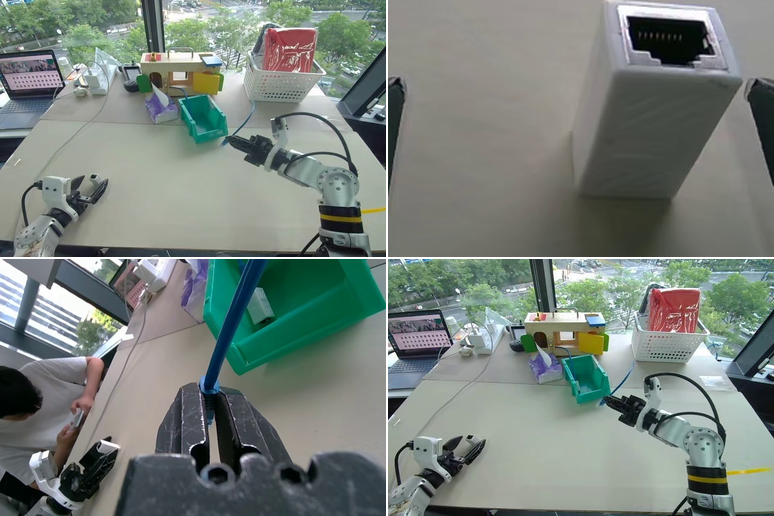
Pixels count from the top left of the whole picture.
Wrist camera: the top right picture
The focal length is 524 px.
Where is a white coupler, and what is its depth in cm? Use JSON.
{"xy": [655, 101], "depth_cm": 9.0}
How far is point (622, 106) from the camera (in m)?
0.09
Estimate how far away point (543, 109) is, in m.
0.12
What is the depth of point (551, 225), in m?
0.10
